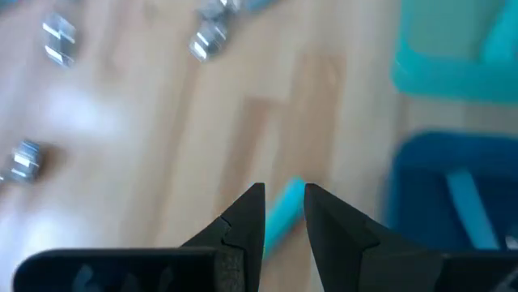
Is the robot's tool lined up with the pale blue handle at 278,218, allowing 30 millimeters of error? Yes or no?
no
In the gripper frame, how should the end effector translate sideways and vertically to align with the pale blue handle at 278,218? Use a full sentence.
Aligning the claw with the pale blue handle at 278,218 in the gripper's frame takes 0.3 centimeters right and 6.4 centimeters down.
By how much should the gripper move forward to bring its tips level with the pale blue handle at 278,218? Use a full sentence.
Along where the gripper points, the separation between its tips and the pale blue handle at 278,218 is 7.4 centimeters.
